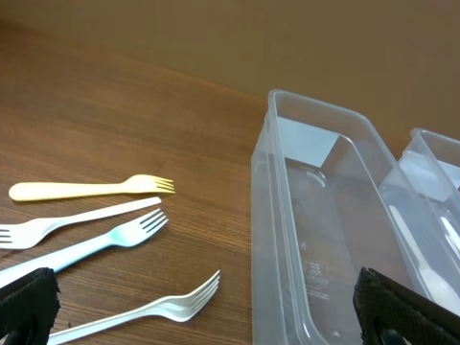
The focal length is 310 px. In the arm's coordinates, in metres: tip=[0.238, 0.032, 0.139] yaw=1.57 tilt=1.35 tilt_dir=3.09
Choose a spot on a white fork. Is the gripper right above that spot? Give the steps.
White fork: pixel (175, 308)
Spot straight below the gripper: below the image
Offset right in the image ≈ 0.014 m
Offset up in the image ≈ 0.069 m
Image right, in the arm's axes = (cos(yaw), sin(yaw)) = (cos(1.57), sin(1.57)) = (0.001, 1.000)
Image up, in the arm's axes = (-sin(yaw), cos(yaw)) = (-1.000, 0.001)
Move = offset right * image right + offset up * image up = 0.014 * (0.001, 1.000) + 0.069 * (-1.000, 0.001) = (-0.069, 0.014) m
Goal = tip + move = (0.238, 0.032) + (-0.069, 0.014) = (0.169, 0.046) m
Distance to move = sqrt((-0.069)^2 + 0.014^2) = 0.070 m
Lined up (within 0.02 m)? 0.070 >= 0.02, so no
